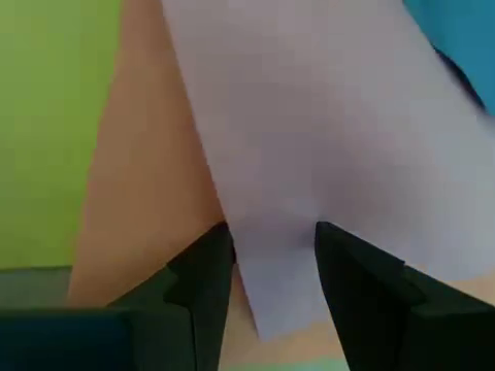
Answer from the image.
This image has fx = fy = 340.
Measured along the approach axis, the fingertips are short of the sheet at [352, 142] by 0.036 m.
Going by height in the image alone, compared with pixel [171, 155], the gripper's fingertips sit lower.
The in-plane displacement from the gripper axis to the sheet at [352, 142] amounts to 0.032 m right and 0.025 m up.
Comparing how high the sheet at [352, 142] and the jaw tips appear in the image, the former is higher.
